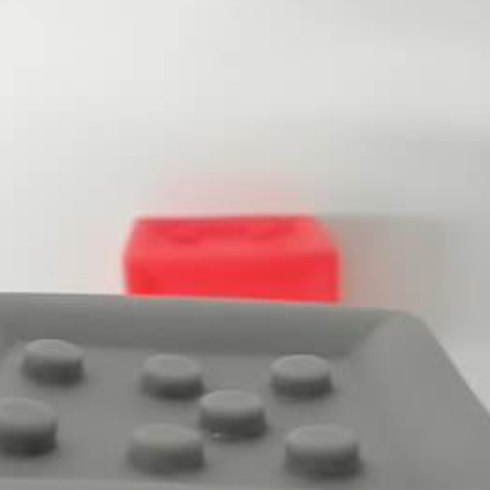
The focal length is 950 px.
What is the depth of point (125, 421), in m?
0.085
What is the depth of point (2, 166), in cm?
27.9
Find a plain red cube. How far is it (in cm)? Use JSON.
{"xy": [247, 257], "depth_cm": 23.5}
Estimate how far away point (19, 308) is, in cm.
10.5
